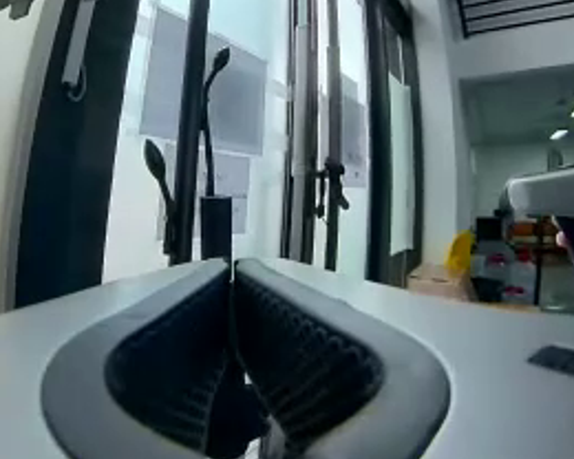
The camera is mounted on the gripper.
i need the depth for pixel (290, 38)
Measure in inches. Tell me briefly.
The estimated depth of pixel (290, 38) from the camera is 39.7 inches.
How far from the camera would you say pixel (385, 38) is? Measure in inches. Tell me briefly.
Pixel (385, 38) is at a depth of 66.6 inches.
Kindly provide the distance between pixel (332, 391) and pixel (239, 274). Measure in inches. Tell me briefly.
Pixel (239, 274) lies at a distance from pixel (332, 391) of about 1.7 inches.
Distance from pixel (290, 38) to pixel (444, 226)? Measure in inches. Tell me briefly.
The vector from pixel (444, 226) to pixel (290, 38) has a length of 79.9 inches.
Give me the depth of pixel (332, 391). Measure in inches. Tell me briefly.
Along the camera's viewing axis, pixel (332, 391) is 3.5 inches out.
closer to camera: pixel (530, 91) or pixel (239, 274)? Tell me briefly.
Out of pixel (530, 91) and pixel (239, 274), closest to the camera is pixel (239, 274).
